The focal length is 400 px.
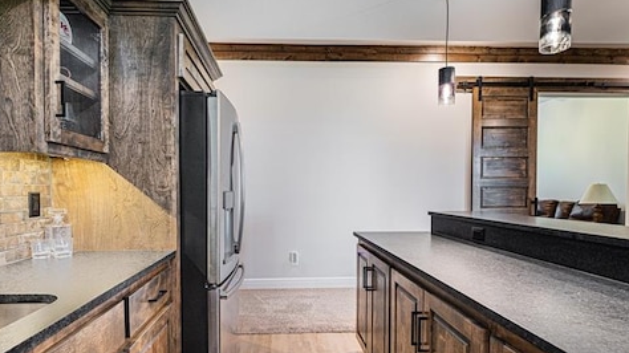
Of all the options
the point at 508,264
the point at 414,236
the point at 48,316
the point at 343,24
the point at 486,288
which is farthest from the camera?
the point at 343,24

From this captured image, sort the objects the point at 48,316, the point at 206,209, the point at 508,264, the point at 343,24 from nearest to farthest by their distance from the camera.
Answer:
the point at 48,316
the point at 508,264
the point at 206,209
the point at 343,24

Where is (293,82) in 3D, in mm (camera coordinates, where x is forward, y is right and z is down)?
(4725, -247, -1076)

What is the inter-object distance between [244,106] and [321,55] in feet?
3.51

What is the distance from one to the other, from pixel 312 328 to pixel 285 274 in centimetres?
136

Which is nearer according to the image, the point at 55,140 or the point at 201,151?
the point at 55,140

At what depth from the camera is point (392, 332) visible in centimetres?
195

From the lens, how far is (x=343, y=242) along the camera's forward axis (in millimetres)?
4760

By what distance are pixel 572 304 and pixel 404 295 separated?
772mm

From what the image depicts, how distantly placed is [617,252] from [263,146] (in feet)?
12.1

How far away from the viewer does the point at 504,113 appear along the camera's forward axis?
494cm

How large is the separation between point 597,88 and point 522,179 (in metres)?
1.41

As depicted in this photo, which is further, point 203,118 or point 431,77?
point 431,77

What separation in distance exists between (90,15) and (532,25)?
396cm

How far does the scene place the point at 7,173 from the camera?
1.67 metres

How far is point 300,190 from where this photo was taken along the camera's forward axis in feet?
15.5

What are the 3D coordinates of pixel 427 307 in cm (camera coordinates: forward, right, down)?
(151, 42, 49)

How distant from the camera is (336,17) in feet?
12.8

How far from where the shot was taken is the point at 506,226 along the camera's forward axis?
200 cm

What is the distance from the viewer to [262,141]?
467 centimetres

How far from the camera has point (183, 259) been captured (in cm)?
209

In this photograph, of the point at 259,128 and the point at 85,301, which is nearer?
the point at 85,301

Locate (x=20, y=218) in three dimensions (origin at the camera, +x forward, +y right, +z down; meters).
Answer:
(1.74, -1.33, 0.19)
